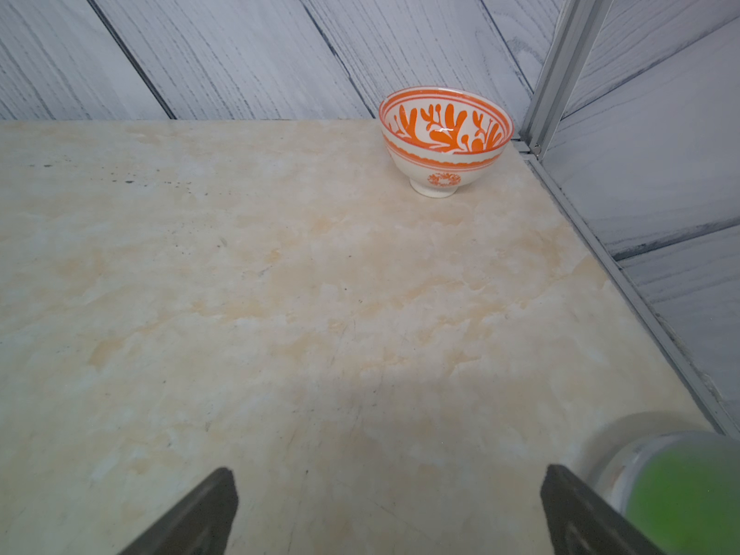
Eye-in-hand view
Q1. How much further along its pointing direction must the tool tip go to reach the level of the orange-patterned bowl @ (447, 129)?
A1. The orange-patterned bowl @ (447, 129): 28.1 cm.

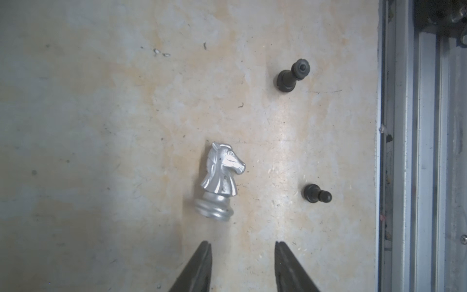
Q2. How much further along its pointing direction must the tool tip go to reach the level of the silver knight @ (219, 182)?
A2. The silver knight @ (219, 182): 3.0 cm.

